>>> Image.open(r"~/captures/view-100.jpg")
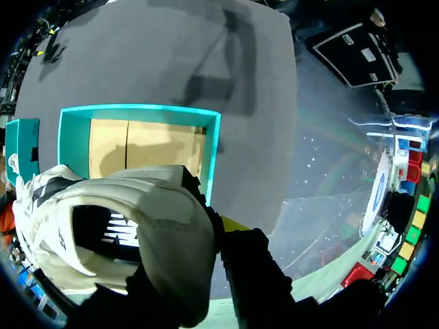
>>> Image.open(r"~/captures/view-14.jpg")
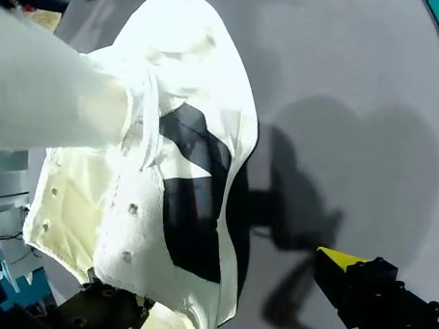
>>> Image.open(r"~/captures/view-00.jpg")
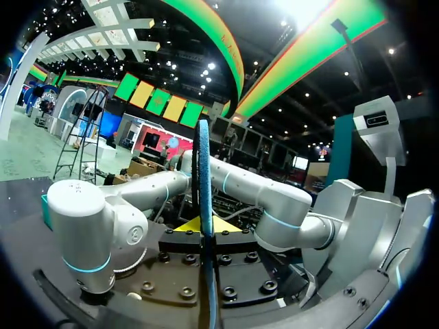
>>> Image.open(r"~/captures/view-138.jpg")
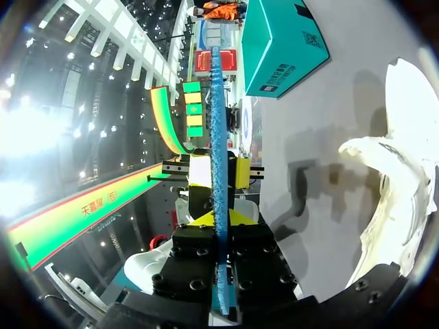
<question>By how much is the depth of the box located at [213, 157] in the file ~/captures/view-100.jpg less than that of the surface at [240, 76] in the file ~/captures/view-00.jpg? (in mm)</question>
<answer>4109</answer>
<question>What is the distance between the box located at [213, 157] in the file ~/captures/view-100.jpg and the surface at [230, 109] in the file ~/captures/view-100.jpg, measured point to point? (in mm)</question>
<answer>194</answer>
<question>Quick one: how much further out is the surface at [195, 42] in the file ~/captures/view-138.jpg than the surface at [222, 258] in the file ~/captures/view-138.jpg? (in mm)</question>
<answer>6194</answer>
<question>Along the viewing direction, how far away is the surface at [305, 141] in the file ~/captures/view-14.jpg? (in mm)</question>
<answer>141</answer>
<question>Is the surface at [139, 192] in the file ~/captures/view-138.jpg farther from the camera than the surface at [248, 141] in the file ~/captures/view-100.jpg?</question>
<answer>yes</answer>
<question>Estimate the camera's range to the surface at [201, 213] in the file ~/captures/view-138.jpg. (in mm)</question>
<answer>193</answer>
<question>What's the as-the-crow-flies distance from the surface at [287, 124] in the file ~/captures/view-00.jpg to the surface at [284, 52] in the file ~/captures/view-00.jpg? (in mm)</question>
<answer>4563</answer>
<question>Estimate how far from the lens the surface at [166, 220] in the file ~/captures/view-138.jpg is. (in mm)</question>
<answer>6603</answer>
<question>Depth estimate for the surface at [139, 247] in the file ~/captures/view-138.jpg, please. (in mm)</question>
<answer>5039</answer>
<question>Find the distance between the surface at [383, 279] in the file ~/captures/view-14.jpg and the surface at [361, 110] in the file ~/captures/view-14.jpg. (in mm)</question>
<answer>127</answer>
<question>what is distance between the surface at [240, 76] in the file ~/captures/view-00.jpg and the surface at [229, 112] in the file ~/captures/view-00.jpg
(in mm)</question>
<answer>1942</answer>
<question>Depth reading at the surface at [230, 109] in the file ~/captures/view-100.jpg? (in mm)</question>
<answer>374</answer>
